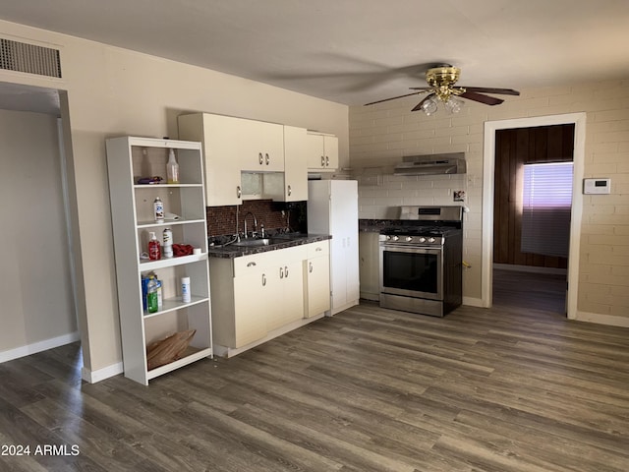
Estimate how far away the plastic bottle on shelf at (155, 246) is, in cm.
341.0
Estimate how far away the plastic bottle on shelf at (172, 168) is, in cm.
356.8
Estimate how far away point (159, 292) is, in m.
3.565
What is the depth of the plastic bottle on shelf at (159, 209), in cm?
348.2
